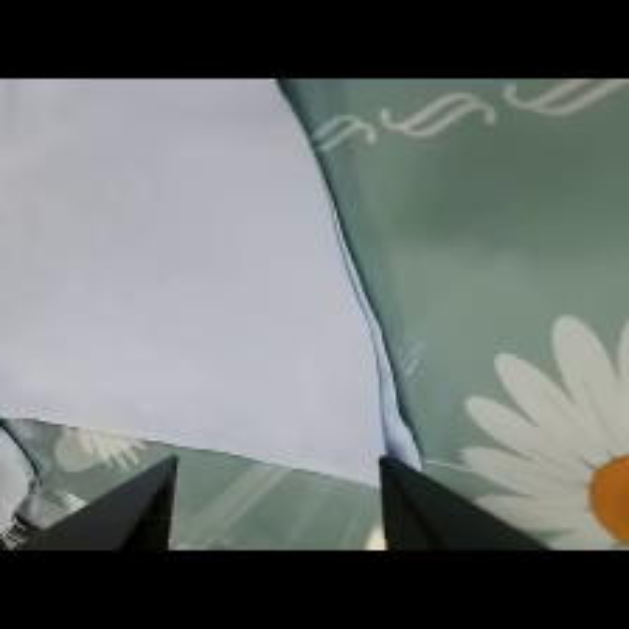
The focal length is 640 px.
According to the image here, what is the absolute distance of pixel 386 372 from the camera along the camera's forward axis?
8.79 inches

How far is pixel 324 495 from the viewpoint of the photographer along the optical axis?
27.7cm

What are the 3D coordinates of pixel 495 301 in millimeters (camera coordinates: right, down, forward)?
(64, -14, 184)

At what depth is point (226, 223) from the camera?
0.788 feet

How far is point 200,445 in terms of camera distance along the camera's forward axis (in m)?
0.325

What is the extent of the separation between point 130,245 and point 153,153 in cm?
4.7

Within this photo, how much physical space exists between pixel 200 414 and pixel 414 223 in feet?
0.516

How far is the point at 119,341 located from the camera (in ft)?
1.063

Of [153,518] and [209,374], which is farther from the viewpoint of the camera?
[209,374]

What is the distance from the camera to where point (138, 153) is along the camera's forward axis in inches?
9.96

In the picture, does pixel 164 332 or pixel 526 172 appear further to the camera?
pixel 164 332

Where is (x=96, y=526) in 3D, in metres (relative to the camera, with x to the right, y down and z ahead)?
(-0.039, 0.039, 0.141)

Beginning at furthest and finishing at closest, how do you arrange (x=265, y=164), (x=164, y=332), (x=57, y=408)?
(x=57, y=408) → (x=164, y=332) → (x=265, y=164)

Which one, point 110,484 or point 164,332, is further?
point 110,484

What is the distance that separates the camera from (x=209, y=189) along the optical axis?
0.238 meters

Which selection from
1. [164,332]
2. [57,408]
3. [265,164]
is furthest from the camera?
[57,408]

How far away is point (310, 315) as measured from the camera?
23.4 cm

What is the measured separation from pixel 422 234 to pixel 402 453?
86 millimetres

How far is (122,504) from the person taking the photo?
0.155 m

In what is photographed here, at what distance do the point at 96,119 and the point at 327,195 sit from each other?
0.111 m

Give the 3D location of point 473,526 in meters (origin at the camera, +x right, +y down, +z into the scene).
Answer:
(0.045, 0.039, 0.144)

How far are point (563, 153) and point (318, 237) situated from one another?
0.266 feet

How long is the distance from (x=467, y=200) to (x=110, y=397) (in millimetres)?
245
